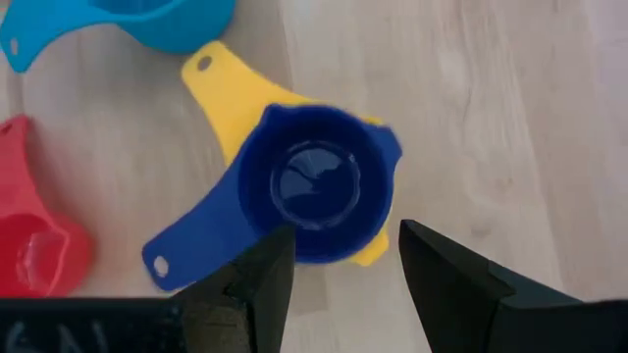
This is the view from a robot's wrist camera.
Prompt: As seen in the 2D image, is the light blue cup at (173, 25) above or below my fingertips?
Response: above

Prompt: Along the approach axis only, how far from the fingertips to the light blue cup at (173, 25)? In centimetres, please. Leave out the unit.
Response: 9.6

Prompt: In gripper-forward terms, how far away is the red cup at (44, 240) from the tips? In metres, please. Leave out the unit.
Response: 0.077

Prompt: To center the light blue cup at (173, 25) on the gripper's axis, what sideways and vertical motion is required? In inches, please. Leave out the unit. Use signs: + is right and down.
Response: -3.5, -2.9

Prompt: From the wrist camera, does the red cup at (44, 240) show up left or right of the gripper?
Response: left

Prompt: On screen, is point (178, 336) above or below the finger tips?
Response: below

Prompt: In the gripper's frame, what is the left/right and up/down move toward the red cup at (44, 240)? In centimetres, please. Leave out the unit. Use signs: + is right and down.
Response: -18.1, 5.0

